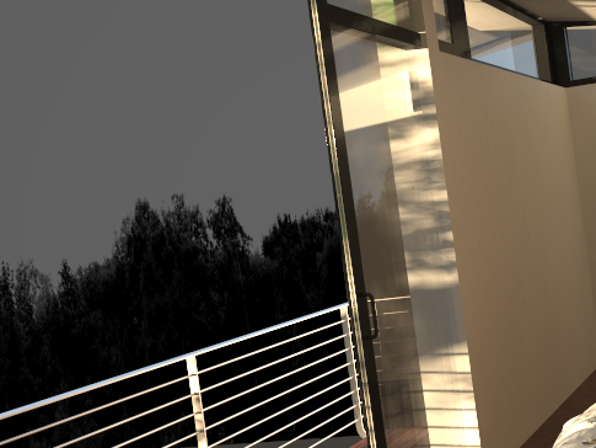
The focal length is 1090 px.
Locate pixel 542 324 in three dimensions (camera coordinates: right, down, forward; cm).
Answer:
(139, 58, 612)

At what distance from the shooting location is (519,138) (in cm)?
614

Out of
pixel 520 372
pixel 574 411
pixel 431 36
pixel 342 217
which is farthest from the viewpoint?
pixel 574 411

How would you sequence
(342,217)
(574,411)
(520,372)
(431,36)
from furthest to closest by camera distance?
1. (574,411)
2. (520,372)
3. (431,36)
4. (342,217)

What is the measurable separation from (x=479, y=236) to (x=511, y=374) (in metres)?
0.76

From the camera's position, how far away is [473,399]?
15.9 ft

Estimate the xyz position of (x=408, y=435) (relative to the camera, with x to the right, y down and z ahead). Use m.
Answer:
(0.42, 0.81, 4.18)

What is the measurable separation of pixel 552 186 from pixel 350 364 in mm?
1724

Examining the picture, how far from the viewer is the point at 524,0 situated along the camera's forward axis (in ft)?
21.8

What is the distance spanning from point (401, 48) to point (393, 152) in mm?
512

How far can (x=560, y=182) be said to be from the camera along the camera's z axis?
23.0 ft

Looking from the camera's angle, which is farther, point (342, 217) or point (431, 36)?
point (431, 36)

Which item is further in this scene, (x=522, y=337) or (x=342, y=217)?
(x=522, y=337)

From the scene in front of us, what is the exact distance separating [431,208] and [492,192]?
88cm

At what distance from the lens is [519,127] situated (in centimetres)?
617

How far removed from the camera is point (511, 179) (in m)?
5.88

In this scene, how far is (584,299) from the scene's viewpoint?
7241 millimetres

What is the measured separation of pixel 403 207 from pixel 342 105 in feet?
2.05

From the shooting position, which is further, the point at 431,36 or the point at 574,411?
the point at 574,411

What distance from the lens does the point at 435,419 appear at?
176 inches

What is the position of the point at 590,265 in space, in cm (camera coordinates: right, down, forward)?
(206, 29, 751)

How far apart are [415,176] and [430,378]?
0.85 meters

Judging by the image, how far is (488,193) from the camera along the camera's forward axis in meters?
5.44
